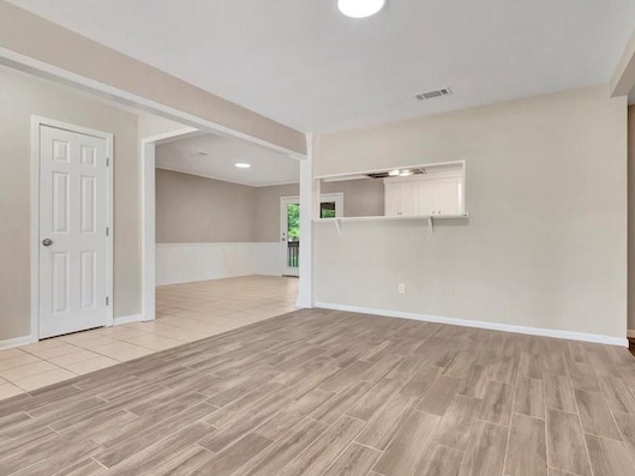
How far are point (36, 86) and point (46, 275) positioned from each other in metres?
1.89

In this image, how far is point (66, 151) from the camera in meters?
3.73

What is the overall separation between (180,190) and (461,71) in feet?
21.6

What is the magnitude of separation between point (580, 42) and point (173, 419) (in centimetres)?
379

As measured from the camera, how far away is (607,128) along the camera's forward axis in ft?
10.8

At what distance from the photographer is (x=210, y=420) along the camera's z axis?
1956mm

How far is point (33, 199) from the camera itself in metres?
3.47

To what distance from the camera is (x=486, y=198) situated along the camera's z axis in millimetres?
3878

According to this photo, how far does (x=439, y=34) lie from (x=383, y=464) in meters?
2.72

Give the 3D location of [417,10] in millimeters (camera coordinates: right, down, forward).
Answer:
(640, -1460, 2232)

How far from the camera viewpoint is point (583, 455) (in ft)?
5.33

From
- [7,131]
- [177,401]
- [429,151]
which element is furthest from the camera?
[429,151]

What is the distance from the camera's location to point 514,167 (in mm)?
3740

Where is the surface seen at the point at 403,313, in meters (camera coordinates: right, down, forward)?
(1.10, 0.96, 4.38)

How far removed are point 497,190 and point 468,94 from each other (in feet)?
3.53

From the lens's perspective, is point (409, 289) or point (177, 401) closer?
point (177, 401)

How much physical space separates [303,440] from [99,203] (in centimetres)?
361

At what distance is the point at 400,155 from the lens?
4.43 metres

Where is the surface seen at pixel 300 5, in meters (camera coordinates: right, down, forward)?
(-0.10, -1.47, 2.21)

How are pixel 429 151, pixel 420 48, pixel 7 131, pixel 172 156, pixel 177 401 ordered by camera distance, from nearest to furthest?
pixel 177 401 < pixel 420 48 < pixel 7 131 < pixel 429 151 < pixel 172 156

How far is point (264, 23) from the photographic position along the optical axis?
2.39m

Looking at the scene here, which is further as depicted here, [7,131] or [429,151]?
[429,151]

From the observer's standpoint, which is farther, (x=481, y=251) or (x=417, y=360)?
(x=481, y=251)
